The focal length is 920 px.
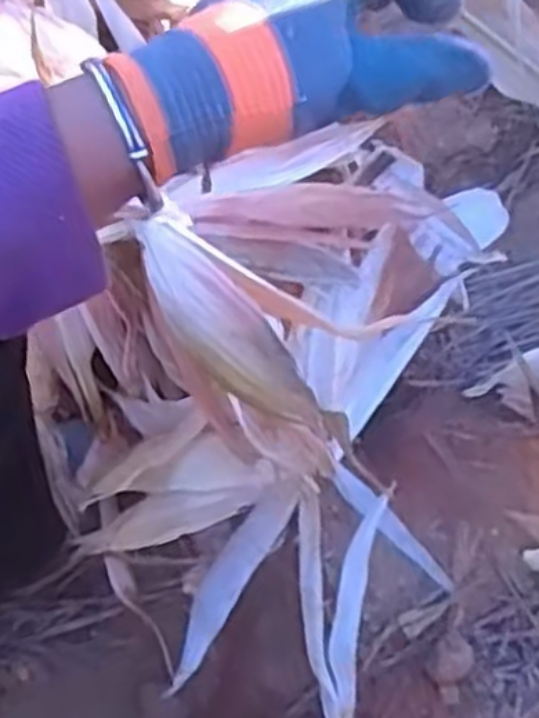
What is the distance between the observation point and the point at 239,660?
2.481ft

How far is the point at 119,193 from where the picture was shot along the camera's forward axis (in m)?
0.330

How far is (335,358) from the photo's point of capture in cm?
75.2

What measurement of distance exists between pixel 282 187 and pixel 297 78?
1.281 feet

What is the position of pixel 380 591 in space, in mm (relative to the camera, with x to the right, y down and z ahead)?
(84, 173, 774)

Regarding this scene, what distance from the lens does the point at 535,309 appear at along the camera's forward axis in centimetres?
82.1

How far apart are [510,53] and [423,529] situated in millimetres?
386

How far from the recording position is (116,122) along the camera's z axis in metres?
0.307

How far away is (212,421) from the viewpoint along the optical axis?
0.684 metres

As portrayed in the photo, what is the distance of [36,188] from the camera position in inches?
11.77

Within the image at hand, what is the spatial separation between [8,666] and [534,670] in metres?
0.403

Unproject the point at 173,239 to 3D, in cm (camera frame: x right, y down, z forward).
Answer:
(-6.5, -8.1, 61.3)

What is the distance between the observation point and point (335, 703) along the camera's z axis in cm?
72.2

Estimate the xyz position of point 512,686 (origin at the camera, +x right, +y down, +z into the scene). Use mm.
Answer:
(183, 242, 787)

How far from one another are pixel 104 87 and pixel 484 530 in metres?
0.576

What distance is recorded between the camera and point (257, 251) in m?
0.697

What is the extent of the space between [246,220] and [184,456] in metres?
0.178
